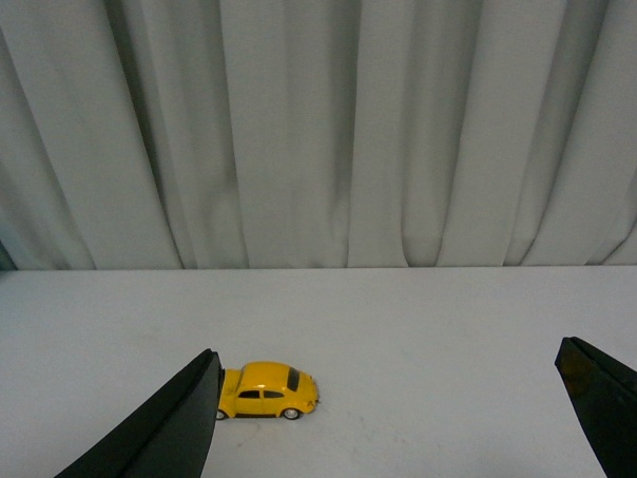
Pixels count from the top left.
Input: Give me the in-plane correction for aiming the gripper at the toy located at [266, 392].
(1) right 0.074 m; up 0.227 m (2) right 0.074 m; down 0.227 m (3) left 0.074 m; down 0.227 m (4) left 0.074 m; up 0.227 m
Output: (3)
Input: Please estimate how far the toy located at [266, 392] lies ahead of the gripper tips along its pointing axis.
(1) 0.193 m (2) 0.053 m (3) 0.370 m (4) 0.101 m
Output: (1)
